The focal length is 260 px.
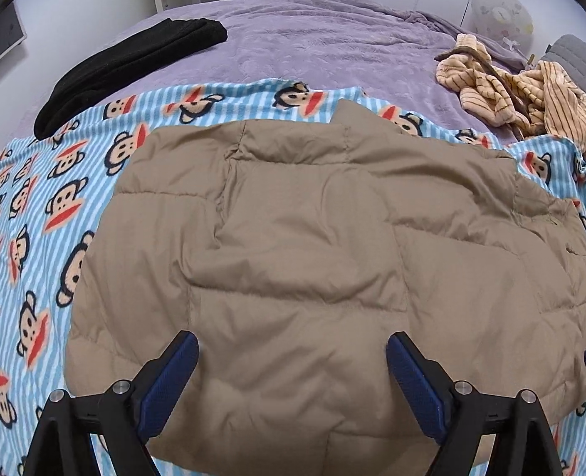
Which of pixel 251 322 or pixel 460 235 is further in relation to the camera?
pixel 460 235

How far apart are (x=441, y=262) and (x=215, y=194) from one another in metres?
0.153

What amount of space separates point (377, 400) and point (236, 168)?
17.1cm

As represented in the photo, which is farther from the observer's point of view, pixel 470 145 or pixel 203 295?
pixel 470 145

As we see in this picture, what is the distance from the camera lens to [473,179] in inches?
6.89

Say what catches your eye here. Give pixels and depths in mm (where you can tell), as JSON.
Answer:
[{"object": "black folded garment", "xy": [132, 70], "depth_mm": 360}, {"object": "tan quilted puffer jacket", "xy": [310, 262], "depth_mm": 136}, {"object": "blue striped monkey-print blanket", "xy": [19, 237]}, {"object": "purple bed", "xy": [310, 50], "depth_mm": 420}]

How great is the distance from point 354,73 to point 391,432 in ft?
1.654

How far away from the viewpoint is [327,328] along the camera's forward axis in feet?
0.389

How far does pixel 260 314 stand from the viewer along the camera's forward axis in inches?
4.80

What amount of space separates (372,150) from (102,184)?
0.288 m

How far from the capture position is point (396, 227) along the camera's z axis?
155mm

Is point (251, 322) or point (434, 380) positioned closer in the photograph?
point (434, 380)

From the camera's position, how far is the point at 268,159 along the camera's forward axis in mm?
187

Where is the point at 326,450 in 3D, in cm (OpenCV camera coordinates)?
(1.6, 10.0, 9.1)

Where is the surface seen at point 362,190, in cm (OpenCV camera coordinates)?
(4.7, -3.3, 16.9)

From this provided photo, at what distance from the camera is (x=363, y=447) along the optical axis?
0.090 metres

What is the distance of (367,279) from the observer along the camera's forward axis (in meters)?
0.130

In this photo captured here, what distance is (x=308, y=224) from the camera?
15.1 centimetres
